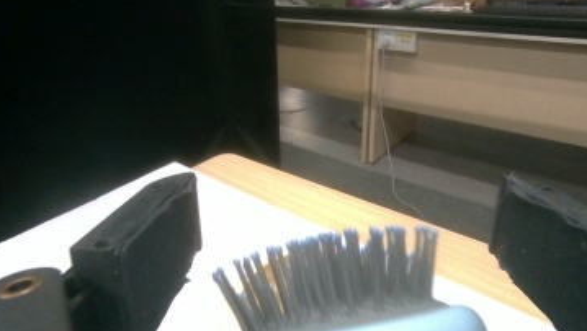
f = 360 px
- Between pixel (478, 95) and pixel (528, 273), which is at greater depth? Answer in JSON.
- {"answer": "pixel (478, 95)"}
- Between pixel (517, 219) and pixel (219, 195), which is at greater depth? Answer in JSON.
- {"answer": "pixel (219, 195)"}
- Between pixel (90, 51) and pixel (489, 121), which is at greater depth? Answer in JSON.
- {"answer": "pixel (489, 121)"}
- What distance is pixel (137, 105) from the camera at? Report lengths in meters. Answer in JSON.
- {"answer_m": 1.285}
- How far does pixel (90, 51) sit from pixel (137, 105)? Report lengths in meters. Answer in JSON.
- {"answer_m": 0.224}
